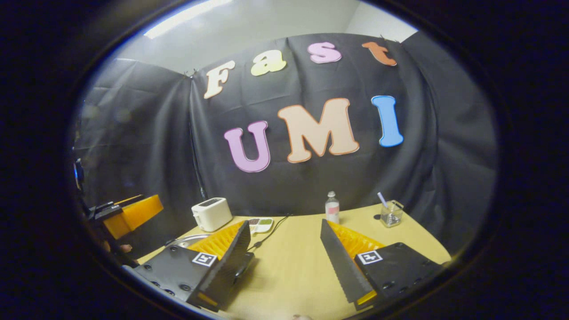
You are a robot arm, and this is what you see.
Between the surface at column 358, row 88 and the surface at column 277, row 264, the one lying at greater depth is the surface at column 358, row 88.
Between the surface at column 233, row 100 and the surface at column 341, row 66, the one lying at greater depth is the surface at column 233, row 100.
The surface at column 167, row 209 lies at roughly 0.588 meters from the camera.
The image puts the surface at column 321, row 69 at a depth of 0.628 meters.
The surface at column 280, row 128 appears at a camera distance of 0.726 meters.
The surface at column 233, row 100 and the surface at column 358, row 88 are 0.727 meters apart.
